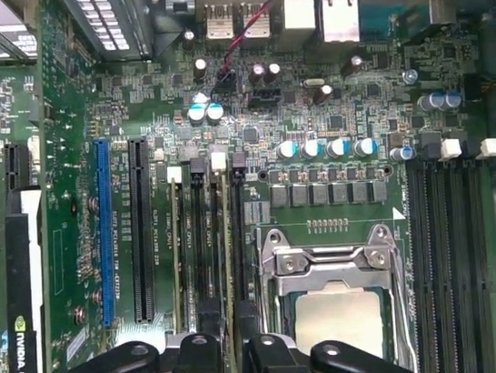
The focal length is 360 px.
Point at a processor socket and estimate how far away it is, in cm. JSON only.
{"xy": [337, 310], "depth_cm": 17.8}
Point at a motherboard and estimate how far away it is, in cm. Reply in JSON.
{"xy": [79, 228], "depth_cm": 14.2}
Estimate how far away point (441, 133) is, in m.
0.190
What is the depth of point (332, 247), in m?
0.182
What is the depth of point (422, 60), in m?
0.193
